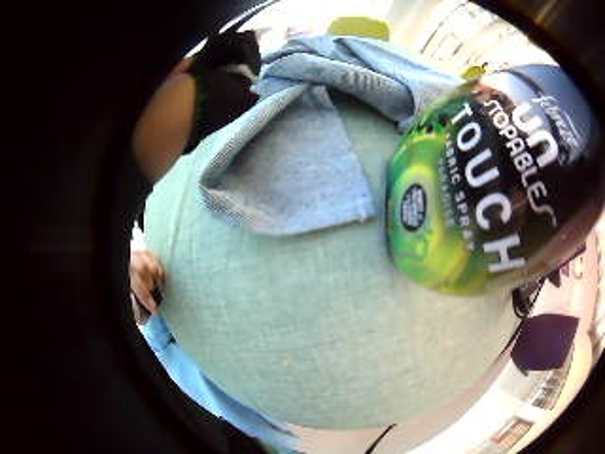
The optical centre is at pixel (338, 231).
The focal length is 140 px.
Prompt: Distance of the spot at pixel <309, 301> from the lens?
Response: Approx. 10.5 cm

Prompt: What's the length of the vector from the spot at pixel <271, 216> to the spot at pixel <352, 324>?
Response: Approx. 10.6 cm

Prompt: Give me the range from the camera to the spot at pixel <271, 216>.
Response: Approx. 10.1 cm

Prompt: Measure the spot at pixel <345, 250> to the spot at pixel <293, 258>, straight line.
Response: Approx. 4.1 cm

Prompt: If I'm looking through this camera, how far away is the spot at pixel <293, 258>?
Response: Approx. 11.0 cm

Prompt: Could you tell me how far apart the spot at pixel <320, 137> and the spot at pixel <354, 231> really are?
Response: Approx. 10.0 cm

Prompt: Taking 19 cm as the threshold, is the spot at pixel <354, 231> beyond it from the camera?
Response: No

